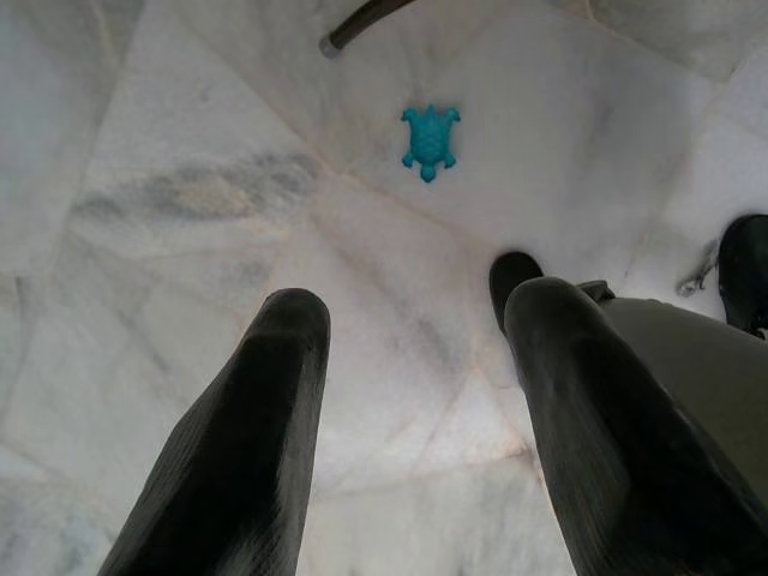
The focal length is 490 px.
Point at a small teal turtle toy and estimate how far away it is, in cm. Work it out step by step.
Location: (430, 141)
Opposite edges: (430, 105), (430, 181)
Size in the image = 181 - 105 = 76 px
Physical size ≈ 9.2 cm
Distance from the camera = focal length × physical size / size in the image = 490 × 9.2 / 76 = 59.3 cm
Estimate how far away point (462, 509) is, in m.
0.671
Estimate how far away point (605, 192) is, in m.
0.593
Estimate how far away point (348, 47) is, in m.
0.613
